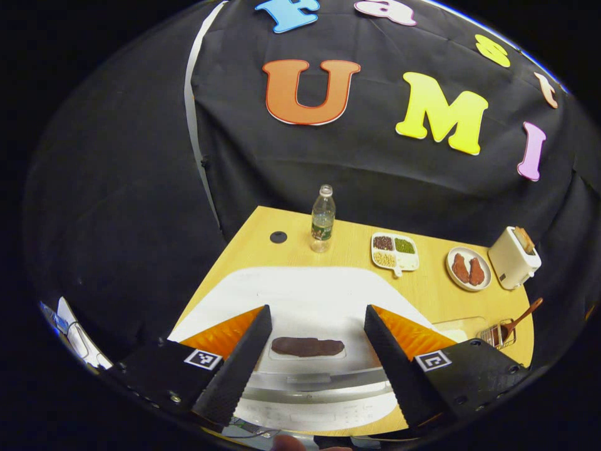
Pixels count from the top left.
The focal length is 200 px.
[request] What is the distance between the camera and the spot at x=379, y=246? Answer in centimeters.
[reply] Roughly 52.7 centimeters
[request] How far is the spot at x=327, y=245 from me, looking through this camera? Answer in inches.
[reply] Roughly 20.7 inches
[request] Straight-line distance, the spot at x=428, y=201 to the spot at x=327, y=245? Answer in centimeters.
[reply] Roughly 45.7 centimeters
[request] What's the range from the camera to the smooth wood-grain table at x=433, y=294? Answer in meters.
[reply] Roughly 0.399 meters
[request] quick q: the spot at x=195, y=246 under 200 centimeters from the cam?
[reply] Yes
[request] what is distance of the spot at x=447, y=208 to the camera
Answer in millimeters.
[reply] Roughly 626 millimeters
